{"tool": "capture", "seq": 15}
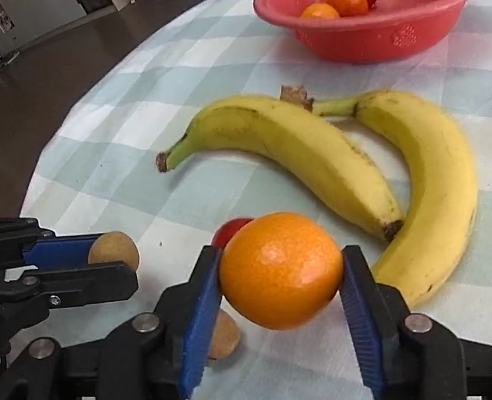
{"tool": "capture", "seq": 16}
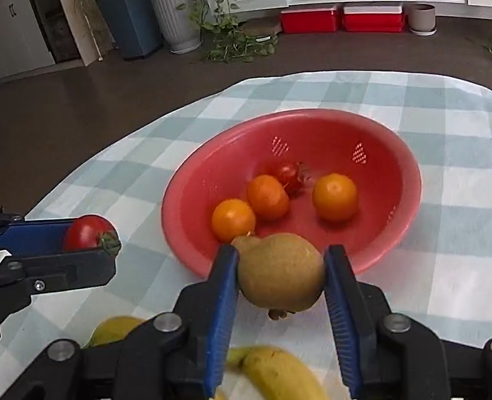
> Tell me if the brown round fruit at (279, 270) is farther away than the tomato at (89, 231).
nope
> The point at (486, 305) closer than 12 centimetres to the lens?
nope
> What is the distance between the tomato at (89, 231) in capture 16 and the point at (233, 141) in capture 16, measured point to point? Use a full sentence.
The estimated distance from the point at (233, 141) in capture 16 to the tomato at (89, 231) in capture 16 is 19.2 centimetres.
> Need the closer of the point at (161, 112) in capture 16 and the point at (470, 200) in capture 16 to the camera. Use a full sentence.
Of the point at (470, 200) in capture 16 and the point at (161, 112) in capture 16, the one nearer the lens is the point at (470, 200) in capture 16.
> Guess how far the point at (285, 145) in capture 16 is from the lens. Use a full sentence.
The estimated depth of the point at (285, 145) in capture 16 from the camera is 33.7 centimetres.
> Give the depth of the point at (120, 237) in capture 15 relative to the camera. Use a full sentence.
The point at (120, 237) in capture 15 has a depth from the camera of 16.6 centimetres.
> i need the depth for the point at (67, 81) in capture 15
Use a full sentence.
The depth of the point at (67, 81) in capture 15 is 212.2 centimetres.
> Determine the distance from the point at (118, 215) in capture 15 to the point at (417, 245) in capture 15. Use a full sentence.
The segment joining the point at (118, 215) in capture 15 and the point at (417, 245) in capture 15 has a length of 20.1 centimetres.
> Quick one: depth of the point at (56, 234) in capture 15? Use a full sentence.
From the lens, the point at (56, 234) in capture 15 is about 27.1 centimetres away.
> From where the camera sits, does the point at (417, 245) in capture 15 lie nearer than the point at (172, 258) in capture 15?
yep
